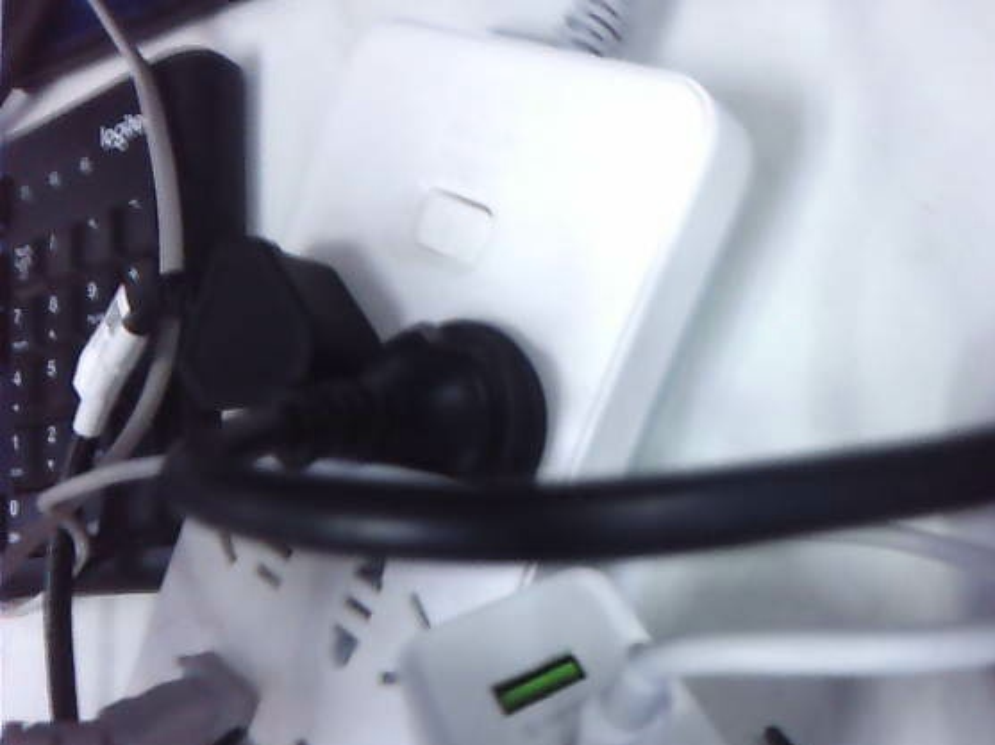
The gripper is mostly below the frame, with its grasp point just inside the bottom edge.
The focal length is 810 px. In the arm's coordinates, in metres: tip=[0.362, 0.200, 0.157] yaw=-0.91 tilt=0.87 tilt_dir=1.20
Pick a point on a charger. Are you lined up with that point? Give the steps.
Charger: at (556, 733)
Where the gripper would land if lowered straight down: (505, 742)
Offset right in the image ≈ 0.005 m
Offset up in the image ≈ 0.001 m
Image right, in the arm's axes = (cos(yaw), sin(yaw)) = (cos(-0.91), sin(-0.91)) = (0.614, -0.790)
Image up, in the arm's axes = (-sin(yaw), cos(yaw)) = (0.790, 0.614)
Move = offset right × image right + offset up × image up = 0.005 × (0.614, -0.790) + 0.001 × (0.790, 0.614) = (0.004, -0.003) m
Goal = tip + move = (0.362, 0.200) + (0.004, -0.003) = (0.366, 0.197) m
Length of the move = √(0.004² + (-0.003)²) = 0.005 m
Lined up (within 0.02 m)? 0.005 < 0.02, so yes
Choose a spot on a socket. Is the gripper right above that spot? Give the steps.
Socket: at (295, 633)
Where the gripper would land if lowered straight down: (505, 742)
Offset right in the image ≈ -0.077 m
Offset up in the image ≈ 0.005 m
Image right, in the arm's axes = (cos(yaw), sin(yaw)) = (cos(-0.91), sin(-0.91)) = (0.614, -0.790)
Image up, in the arm's axes = (-sin(yaw), cos(yaw)) = (0.790, 0.614)
Move = offset right × image right + offset up × image up = -0.077 × (0.614, -0.790) + 0.005 × (0.790, 0.614) = (-0.043, 0.064) m
Goal = tip + move = (0.362, 0.200) + (-0.043, 0.064) = (0.319, 0.264) m
Length of the move = √((-0.043)² + 0.064²) = 0.077 m
Lined up (within 0.02 m)? 0.077 ≥ 0.02, so no
